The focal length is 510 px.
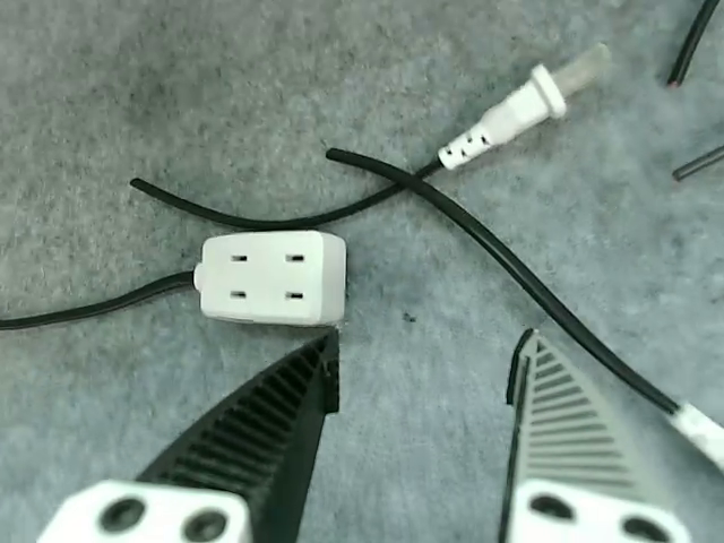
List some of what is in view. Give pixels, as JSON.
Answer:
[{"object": "outlet socket", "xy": [273, 277]}]

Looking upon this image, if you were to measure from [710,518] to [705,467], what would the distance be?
0.049 feet

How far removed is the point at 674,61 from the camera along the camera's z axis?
15.3 centimetres

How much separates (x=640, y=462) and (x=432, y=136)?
0.400ft

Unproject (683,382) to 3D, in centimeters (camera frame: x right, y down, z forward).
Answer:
(9.3, 3.3, 14.4)

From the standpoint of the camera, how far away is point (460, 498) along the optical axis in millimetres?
164

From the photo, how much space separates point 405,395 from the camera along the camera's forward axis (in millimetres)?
168

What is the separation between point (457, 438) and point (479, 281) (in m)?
0.051

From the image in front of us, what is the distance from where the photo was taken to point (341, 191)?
0.612 feet

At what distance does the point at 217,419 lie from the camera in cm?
9.8

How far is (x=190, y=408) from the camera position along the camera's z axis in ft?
0.670

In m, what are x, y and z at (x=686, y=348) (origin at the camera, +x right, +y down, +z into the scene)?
(0.094, 0.023, 0.145)

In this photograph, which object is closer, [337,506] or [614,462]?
[614,462]

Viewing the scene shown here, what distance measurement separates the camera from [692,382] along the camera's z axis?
14.4 centimetres

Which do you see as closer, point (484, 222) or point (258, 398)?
point (258, 398)

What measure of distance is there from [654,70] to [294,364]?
0.137 m

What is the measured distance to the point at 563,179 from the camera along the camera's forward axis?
160 mm
